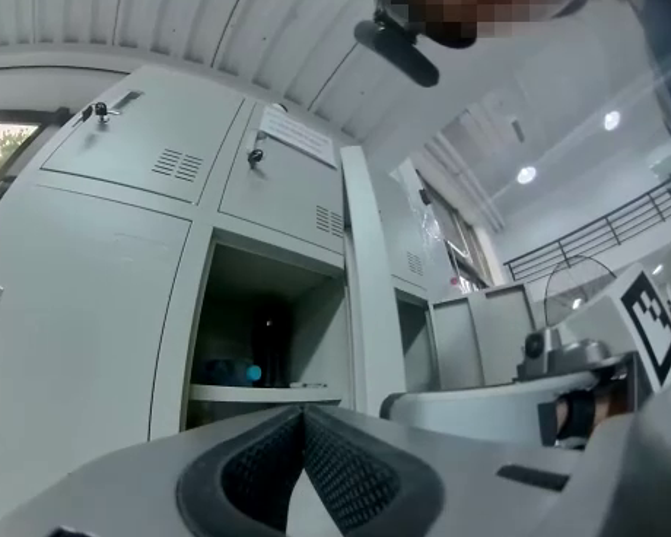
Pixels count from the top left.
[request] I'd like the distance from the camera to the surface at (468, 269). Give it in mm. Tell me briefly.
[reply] Depth: 3534 millimetres.
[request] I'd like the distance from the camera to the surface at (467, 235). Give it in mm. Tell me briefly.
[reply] Depth: 4969 millimetres.
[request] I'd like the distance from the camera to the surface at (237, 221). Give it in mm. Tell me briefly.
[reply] Depth: 306 millimetres.
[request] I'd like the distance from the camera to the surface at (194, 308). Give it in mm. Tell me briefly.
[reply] Depth: 217 millimetres.
